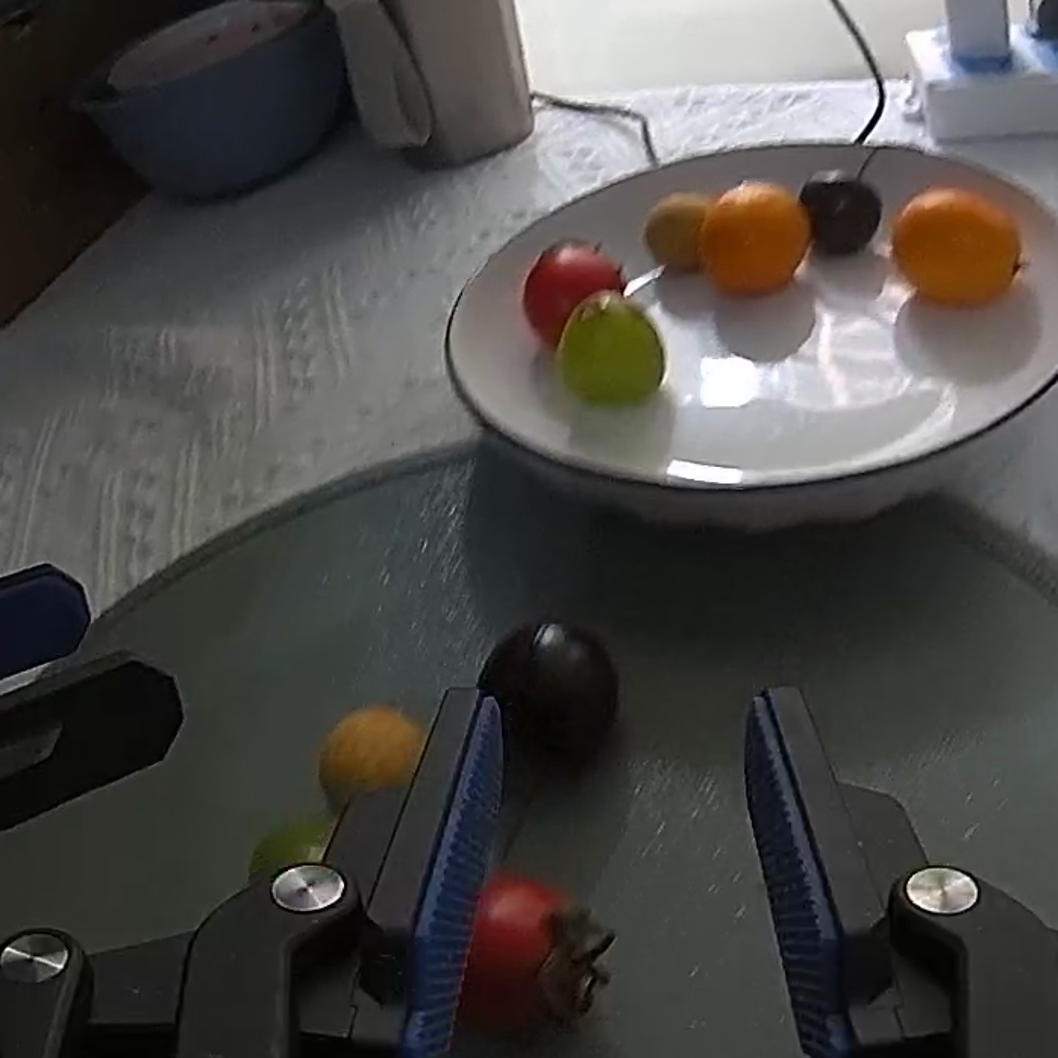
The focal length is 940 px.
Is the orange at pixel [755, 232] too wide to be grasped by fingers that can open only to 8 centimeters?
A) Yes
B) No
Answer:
B
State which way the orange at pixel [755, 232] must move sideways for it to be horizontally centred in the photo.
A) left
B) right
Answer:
A
